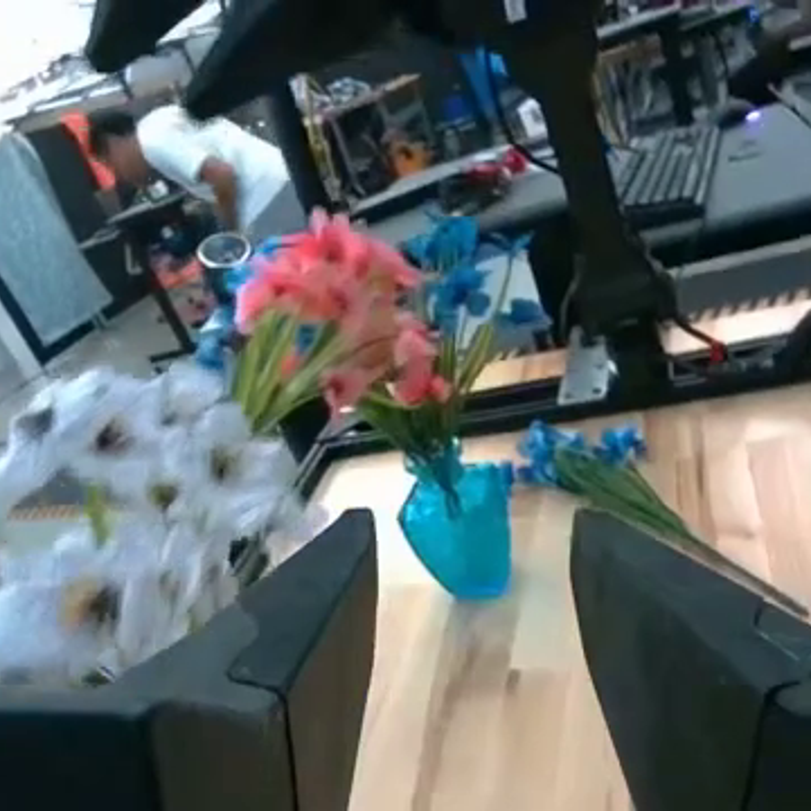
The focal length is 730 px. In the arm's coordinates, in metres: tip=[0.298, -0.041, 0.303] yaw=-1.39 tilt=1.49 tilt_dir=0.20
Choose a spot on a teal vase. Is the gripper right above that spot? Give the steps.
Teal vase: pixel (456, 508)
Where the gripper would land: below the image
Gap right in the image ≈ -0.045 m
Gap up in the image ≈ 0.376 m
Image right, in the arm's axes = (cos(yaw), sin(yaw)) = (cos(-1.39), sin(-1.39)) = (0.180, -0.984)
Image up, in the arm's axes = (-sin(yaw), cos(yaw)) = (0.984, 0.180)
Move = gap right × image right + gap up × image up = -0.045 × (0.180, -0.984) + 0.376 × (0.984, 0.180) = (0.362, 0.112) m
Goal = tip + move = (0.298, -0.041) + (0.362, 0.112) = (0.660, 0.071) m
Distance to move = √(0.362² + 0.112²) = 0.379 m
Lined up (within 0.02 m)? 0.379 ≥ 0.02, so no
